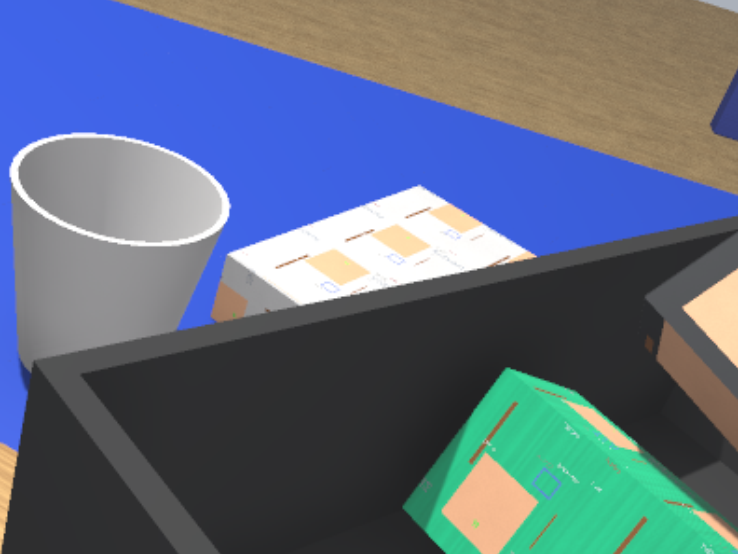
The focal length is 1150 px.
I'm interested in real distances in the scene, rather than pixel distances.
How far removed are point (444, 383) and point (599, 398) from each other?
131 mm

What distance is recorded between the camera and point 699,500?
1.433 feet

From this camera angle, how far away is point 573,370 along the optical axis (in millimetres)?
510

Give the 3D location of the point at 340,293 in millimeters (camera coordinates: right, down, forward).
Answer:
(-14, 8, 545)

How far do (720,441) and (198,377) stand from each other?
1.098 ft

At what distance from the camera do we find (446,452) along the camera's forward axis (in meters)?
0.438

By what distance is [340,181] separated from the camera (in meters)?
0.737

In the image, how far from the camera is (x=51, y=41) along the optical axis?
79.1 centimetres

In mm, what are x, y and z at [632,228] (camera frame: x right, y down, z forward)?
(183, -34, 807)

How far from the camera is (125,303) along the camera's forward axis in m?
0.456

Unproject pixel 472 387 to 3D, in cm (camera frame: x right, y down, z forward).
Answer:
(4.1, 4.4, 46.0)

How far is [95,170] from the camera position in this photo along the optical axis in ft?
1.667

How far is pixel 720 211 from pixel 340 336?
57.4 centimetres

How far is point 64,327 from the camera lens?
18.27 inches

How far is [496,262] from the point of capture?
2.031 ft
